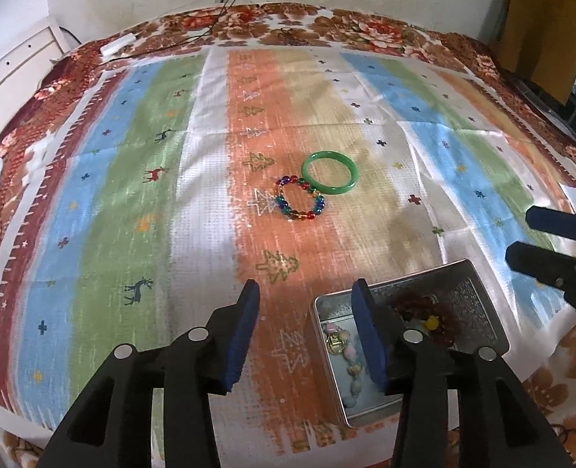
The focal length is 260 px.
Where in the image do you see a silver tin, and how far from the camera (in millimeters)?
(476, 304), 168 millimeters

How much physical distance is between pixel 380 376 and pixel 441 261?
237 mm

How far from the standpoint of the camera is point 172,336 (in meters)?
0.20

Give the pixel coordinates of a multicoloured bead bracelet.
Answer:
[299, 203]

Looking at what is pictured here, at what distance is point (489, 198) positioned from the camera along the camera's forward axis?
0.33m

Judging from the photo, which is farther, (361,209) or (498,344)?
(361,209)

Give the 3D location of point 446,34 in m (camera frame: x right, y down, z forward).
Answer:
(0.706, -0.911, 0.757)

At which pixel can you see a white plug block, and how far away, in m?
(116, 45), 0.602 m

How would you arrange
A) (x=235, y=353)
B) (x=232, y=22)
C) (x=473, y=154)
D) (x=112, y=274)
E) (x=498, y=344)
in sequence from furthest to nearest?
(x=232, y=22), (x=473, y=154), (x=112, y=274), (x=498, y=344), (x=235, y=353)

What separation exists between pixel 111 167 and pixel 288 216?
0.27 meters

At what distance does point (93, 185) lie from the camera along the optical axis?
11.45 inches

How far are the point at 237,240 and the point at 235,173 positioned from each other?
97 mm

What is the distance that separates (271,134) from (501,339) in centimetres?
37.3

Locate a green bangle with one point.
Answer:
(329,172)

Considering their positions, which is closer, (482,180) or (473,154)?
(482,180)

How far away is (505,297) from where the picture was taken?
21.8 cm

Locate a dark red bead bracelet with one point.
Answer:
(425,317)

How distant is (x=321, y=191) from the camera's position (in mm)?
307

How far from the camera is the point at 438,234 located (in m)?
0.27

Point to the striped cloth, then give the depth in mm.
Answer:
[173,197], 285 mm

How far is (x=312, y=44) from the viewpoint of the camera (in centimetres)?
63.8

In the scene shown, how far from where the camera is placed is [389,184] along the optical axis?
320 mm

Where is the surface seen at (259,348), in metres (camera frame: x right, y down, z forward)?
(-0.025, 0.095, 0.201)
